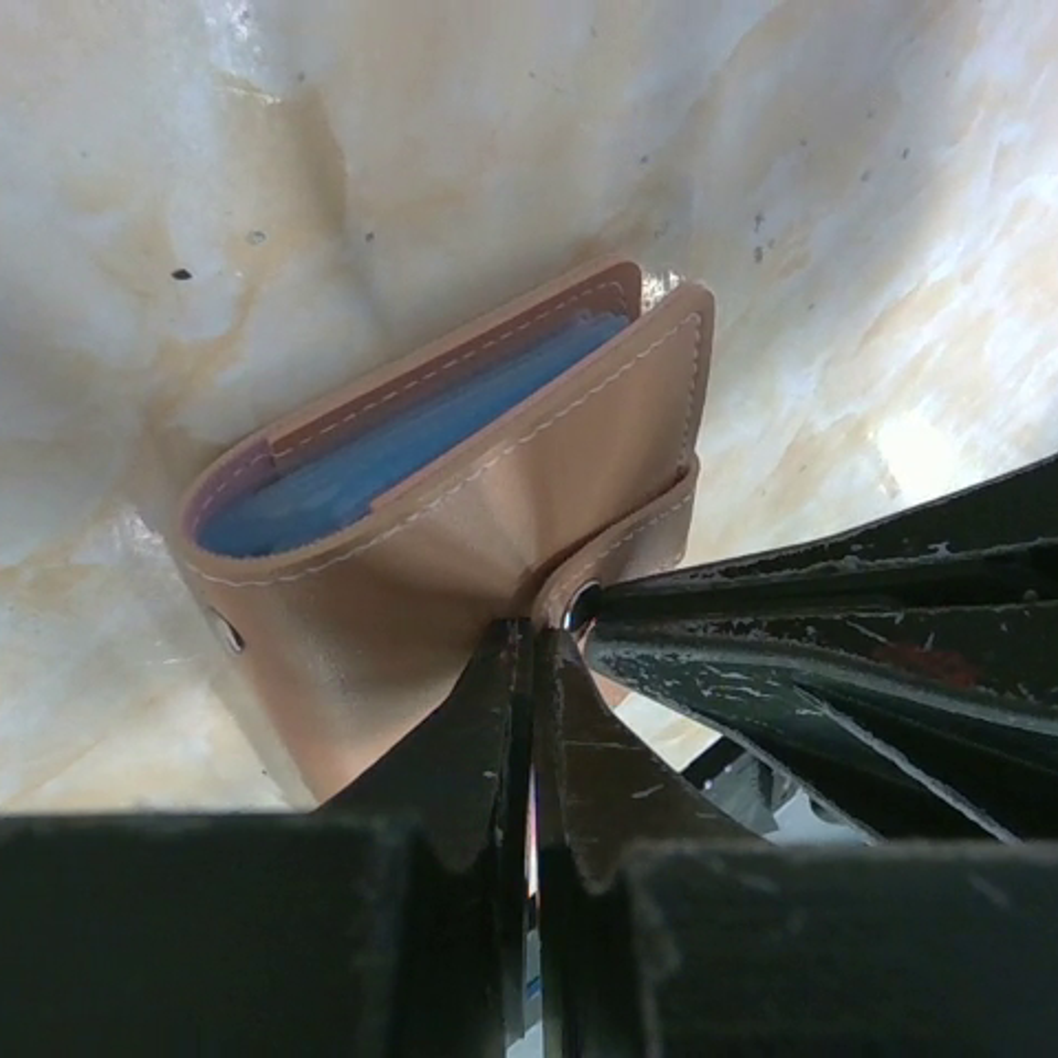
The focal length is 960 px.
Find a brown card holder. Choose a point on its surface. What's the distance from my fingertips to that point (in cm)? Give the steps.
Where the fingertips would meet: pixel (529, 653), depth: about 14.9 cm
Brown card holder: pixel (549, 508), depth: about 13.0 cm
Forward = object depth - fingertip depth = 13.0 - 14.9 = -1.9 cm
Right of the fingertips: about 0.3 cm
Down from the fingertips: about -2.2 cm
Total distance = sqrt(forward^2 + right^2 + down^2) = sqrt((-1.9)^2 + 0.3^2 + (-2.2)^2) = 2.9 cm
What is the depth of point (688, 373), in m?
0.133
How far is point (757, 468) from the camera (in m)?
0.212
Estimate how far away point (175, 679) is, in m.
0.135
